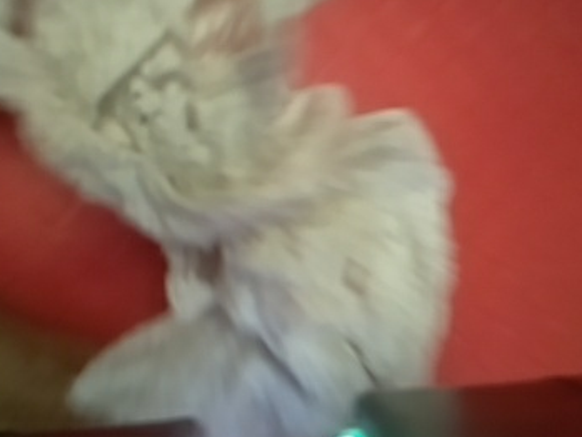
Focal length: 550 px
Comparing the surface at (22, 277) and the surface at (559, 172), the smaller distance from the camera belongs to the surface at (22, 277).
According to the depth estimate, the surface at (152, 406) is eighty-one millimetres from the camera.
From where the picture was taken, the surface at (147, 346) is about eighty-two millimetres away.
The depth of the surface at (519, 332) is one hundred seven millimetres.
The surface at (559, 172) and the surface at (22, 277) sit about one hundred one millimetres from each other.
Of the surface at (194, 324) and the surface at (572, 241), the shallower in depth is the surface at (194, 324).
